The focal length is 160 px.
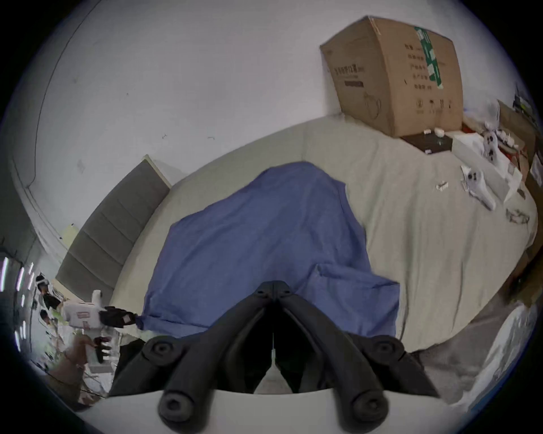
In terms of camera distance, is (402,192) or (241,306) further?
(402,192)

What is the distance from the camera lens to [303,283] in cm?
26.5

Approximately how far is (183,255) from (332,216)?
46.0 cm

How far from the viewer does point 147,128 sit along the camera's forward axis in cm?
87.3

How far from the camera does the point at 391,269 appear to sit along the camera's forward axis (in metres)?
0.210

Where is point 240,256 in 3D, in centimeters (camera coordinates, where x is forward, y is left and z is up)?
(37.5, 7.5, -9.5)

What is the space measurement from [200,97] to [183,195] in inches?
26.64

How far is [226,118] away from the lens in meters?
0.929

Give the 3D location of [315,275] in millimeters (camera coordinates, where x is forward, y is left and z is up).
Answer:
(267, -78, -103)

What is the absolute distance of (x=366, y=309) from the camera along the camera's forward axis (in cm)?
18.9

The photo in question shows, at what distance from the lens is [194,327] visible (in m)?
0.274

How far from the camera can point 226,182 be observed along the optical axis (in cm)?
73.1

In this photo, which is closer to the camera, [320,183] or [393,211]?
[393,211]

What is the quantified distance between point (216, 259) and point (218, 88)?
1.032m

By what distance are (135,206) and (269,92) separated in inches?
47.12

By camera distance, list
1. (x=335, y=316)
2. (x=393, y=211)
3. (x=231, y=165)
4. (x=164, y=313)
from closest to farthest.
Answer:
(x=335, y=316), (x=393, y=211), (x=164, y=313), (x=231, y=165)

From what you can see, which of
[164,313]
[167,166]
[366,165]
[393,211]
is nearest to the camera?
[393,211]

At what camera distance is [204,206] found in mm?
658

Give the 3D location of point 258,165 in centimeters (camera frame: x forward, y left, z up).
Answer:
(71.0, 6.0, 23.7)

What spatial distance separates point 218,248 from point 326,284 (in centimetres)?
30.4

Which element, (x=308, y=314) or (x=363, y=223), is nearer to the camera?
(x=308, y=314)

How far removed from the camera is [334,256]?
277mm

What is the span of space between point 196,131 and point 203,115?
0.133 m
